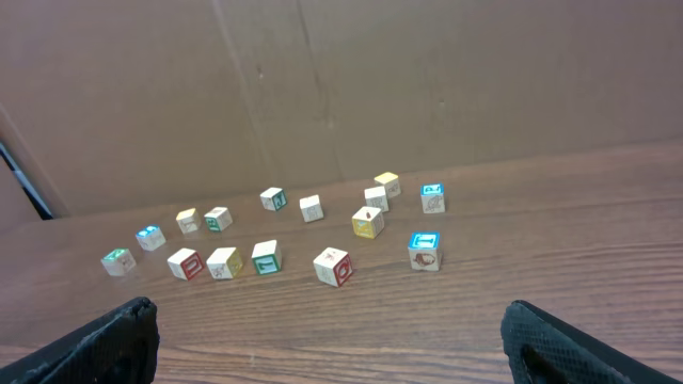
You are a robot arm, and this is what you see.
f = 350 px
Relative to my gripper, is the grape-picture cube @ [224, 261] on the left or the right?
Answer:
Looks like left.
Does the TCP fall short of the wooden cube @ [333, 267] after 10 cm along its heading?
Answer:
yes
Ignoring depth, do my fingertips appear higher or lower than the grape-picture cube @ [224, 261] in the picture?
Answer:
In the picture, the fingertips appear lower than the grape-picture cube @ [224, 261].
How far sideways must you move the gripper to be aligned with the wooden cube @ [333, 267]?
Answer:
Probably 0.7 cm left.
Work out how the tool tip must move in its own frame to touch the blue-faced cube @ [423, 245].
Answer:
The TCP reaches the blue-faced cube @ [423, 245] after a tool-frame translation of 9.0 cm right, 13.9 cm down and 24.5 cm forward.
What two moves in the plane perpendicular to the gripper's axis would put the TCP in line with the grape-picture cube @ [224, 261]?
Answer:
It's 14.8 cm left and 19.6 cm down in the gripper's frame.
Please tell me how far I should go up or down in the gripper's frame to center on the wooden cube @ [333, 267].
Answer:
The TCP, moving up or down in the gripper's frame to center on the wooden cube @ [333, 267], needs to go 16.4 cm down.
